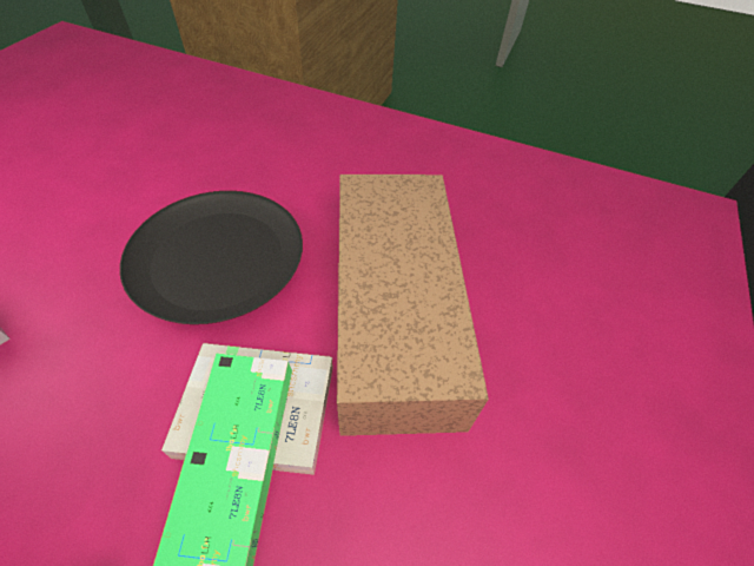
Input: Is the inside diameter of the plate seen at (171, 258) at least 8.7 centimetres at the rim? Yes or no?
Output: yes
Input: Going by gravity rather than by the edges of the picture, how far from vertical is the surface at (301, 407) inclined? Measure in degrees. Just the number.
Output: 90
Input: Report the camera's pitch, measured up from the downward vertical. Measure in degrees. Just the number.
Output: 37
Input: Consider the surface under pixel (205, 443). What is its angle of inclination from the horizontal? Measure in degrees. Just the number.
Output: 8
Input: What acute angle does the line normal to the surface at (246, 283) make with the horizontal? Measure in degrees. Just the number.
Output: 90
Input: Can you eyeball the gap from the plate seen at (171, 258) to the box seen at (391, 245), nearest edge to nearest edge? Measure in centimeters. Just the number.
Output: 4.0
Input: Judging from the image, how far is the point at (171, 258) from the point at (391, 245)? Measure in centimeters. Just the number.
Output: 23.8
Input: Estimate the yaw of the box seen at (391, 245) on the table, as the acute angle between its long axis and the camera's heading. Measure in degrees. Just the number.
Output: 5
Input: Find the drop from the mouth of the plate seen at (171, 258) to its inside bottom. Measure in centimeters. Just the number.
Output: 1.4
